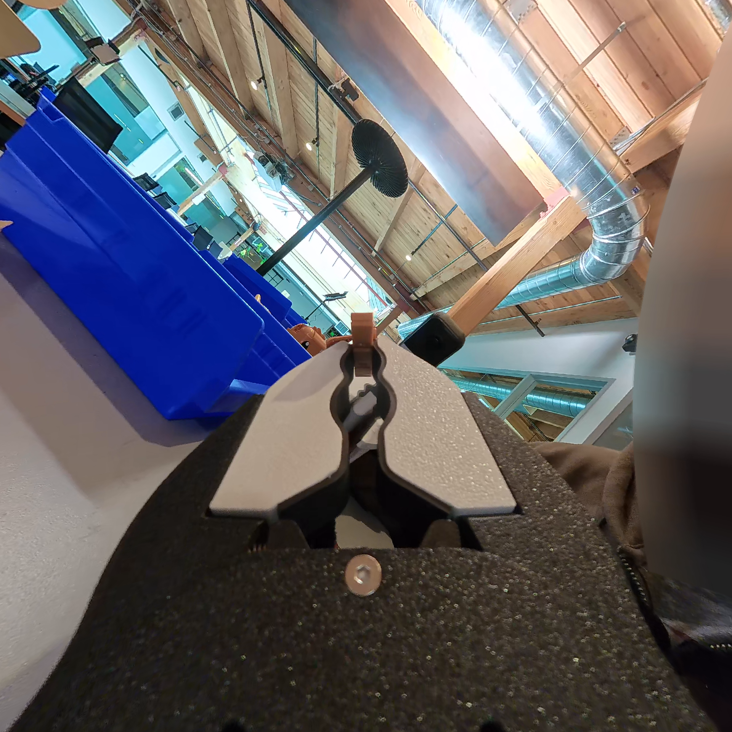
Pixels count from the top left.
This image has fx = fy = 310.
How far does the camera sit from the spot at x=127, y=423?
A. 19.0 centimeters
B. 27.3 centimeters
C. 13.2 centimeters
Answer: A
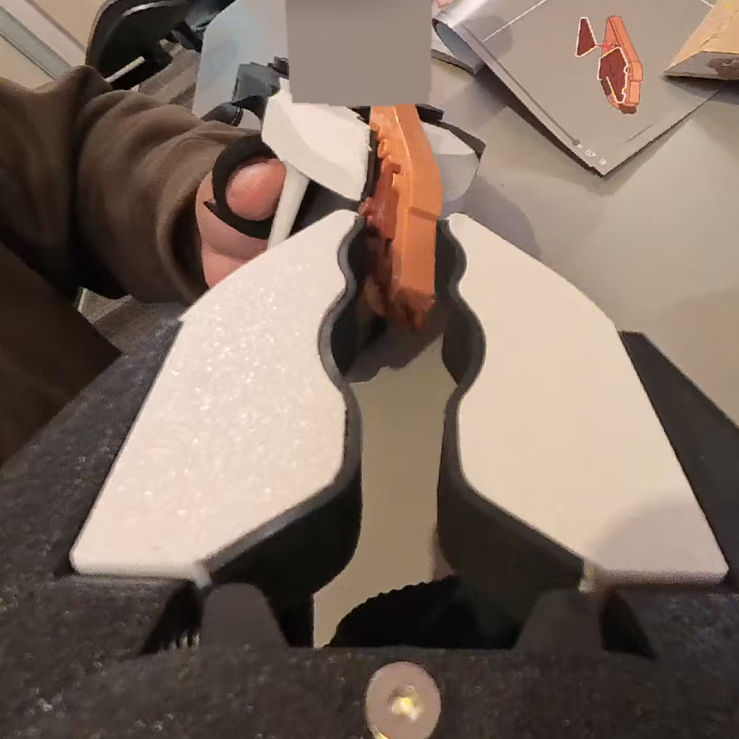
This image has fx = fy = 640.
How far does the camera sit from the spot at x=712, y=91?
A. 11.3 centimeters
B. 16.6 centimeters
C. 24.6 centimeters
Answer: C
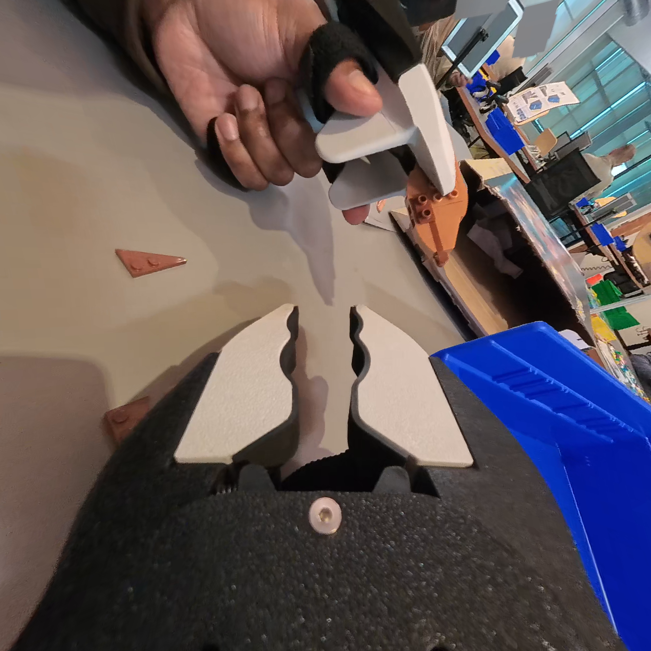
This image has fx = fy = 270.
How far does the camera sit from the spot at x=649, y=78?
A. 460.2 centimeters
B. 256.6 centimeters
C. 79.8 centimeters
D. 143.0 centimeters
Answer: A
